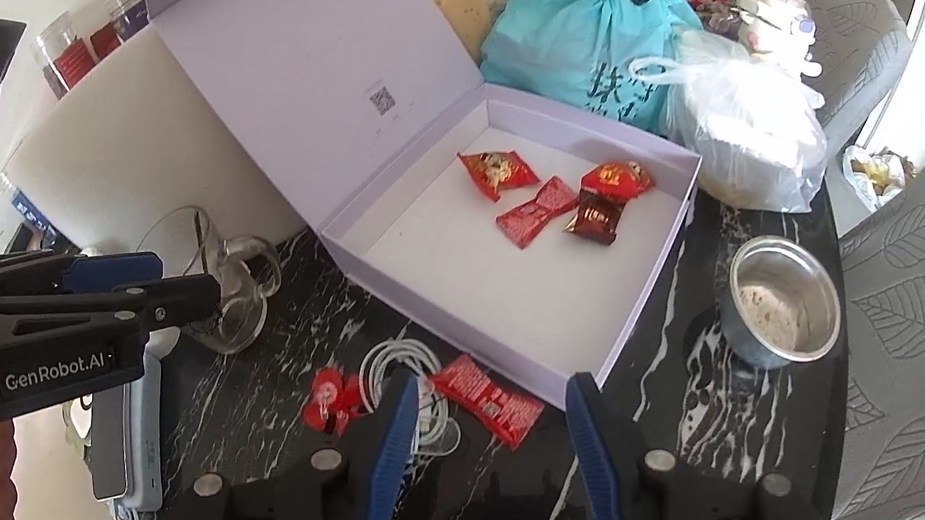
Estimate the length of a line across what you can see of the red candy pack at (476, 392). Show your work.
Real size ≈ 6.9 cm
Opposite edges: (442, 370), (531, 428)
Size in the image = sqrt((531 - 442)^2 + (428 - 370)^2) = 106 px
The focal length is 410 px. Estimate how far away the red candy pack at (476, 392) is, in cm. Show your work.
Distance = focal length * real size / size in the image = 410 * 6.9 / 106 = 26.7 cm
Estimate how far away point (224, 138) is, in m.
0.26
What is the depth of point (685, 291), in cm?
31.6
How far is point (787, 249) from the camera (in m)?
0.27
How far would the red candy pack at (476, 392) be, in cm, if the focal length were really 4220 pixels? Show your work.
Distance = focal length * real size / size in the image = 4220 * 6.9 / 106 = 274.7 cm
